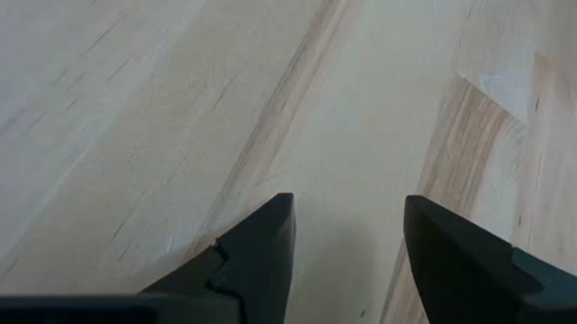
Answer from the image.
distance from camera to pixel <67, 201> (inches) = 3.6
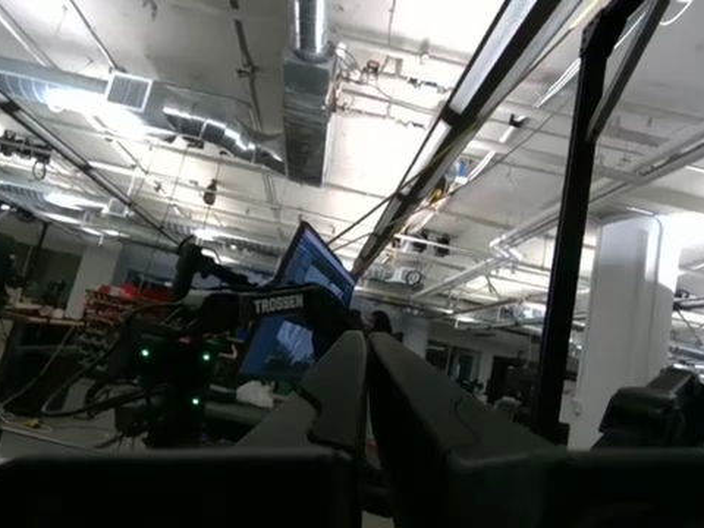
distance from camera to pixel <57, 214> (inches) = 197.9
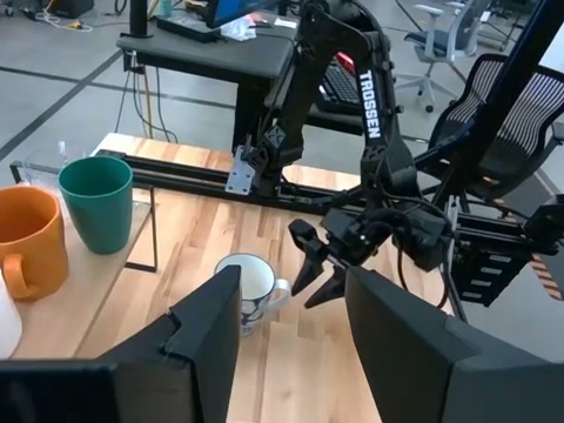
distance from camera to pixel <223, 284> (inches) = 3.5
